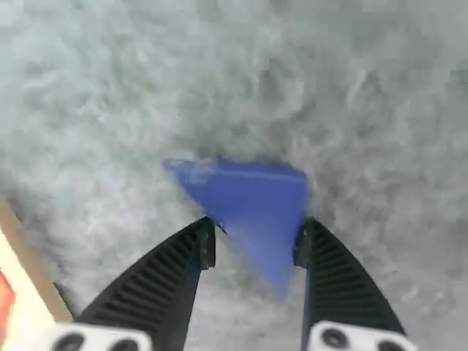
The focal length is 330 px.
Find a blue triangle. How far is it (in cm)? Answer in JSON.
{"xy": [253, 197], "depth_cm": 11.8}
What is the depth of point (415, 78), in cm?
10.6
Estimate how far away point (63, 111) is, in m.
0.116
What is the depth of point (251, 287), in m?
0.134
